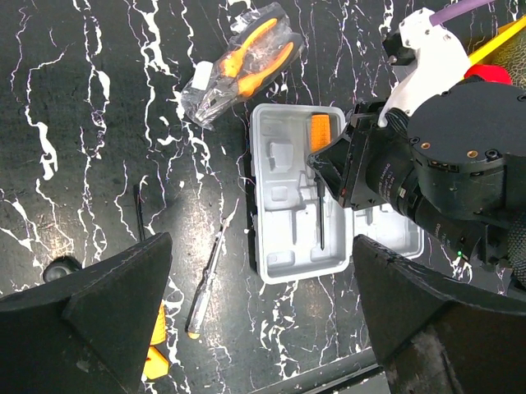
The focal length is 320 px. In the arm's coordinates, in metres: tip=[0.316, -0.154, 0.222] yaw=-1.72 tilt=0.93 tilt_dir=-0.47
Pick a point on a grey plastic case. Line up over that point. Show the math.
Grey plastic case: pixel (289, 254)
Where the gripper would land: (183, 216)
Error right in the image ≈ 0.125 m
Error up in the image ≈ -0.045 m
Image right, in the arm's axes = (cos(yaw), sin(yaw)) = (cos(-1.72), sin(-1.72)) = (-0.149, -0.989)
Image up, in the arm's axes = (-sin(yaw), cos(yaw)) = (0.989, -0.149)
Move = error right × image right + error up × image up = 0.125 × (-0.149, -0.989) + (-0.045) × (0.989, -0.149) = (-0.063, -0.117) m
Goal = tip + move = (0.316, -0.154) + (-0.063, -0.117) = (0.253, -0.271) m
Distance to move = √((-0.063)² + (-0.117)²) = 0.133 m
Lined up to begin with (within 0.02 m)? 0.133 ≥ 0.02, so no
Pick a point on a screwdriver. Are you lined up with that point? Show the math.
Screwdriver: pixel (320, 121)
Where the gripper would land: (183, 216)
Error right in the image ≈ 0.144 m
Error up in the image ≈ 0.110 m
Image right, in the arm's axes = (cos(yaw), sin(yaw)) = (cos(-1.72), sin(-1.72)) = (-0.149, -0.989)
Image up, in the arm's axes = (-sin(yaw), cos(yaw)) = (0.989, -0.149)
Move = error right × image right + error up × image up = 0.144 × (-0.149, -0.989) + 0.110 × (0.989, -0.149) = (0.087, -0.159) m
Goal = tip + move = (0.316, -0.154) + (0.087, -0.159) = (0.403, -0.313) m
Distance to move = √(0.087² + (-0.159)²) = 0.181 m
Lined up (within 0.02 m)? 0.181 ≥ 0.02, so no
